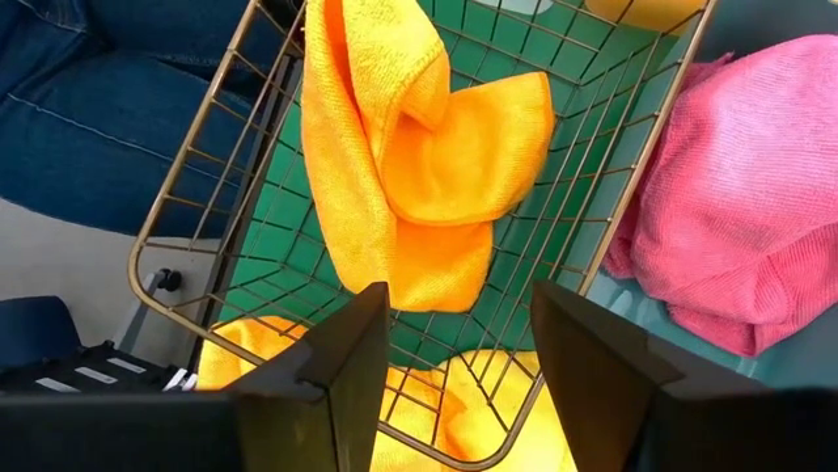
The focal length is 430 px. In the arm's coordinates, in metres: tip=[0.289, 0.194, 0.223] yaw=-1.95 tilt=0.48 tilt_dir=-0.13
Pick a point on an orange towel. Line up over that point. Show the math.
Orange towel: pixel (407, 171)
Going straight down, the gripper lands at: (467, 292)
Offset right in the image ~ -0.040 m
Offset up in the image ~ 0.083 m
Image right, in the arm's axes = (cos(yaw), sin(yaw)) = (cos(-1.95), sin(-1.95)) = (-0.370, -0.929)
Image up, in the arm's axes = (-sin(yaw), cos(yaw)) = (0.929, -0.370)
Move = offset right * image right + offset up * image up = -0.040 * (-0.370, -0.929) + 0.083 * (0.929, -0.370) = (0.092, 0.006) m
Goal = tip + move = (0.289, 0.194) + (0.092, 0.006) = (0.381, 0.200) m
Distance to move = sqrt(0.092**2 + 0.006**2) = 0.092 m
Lined up to begin with (within 0.02 m)? 0.092 >= 0.02, so no
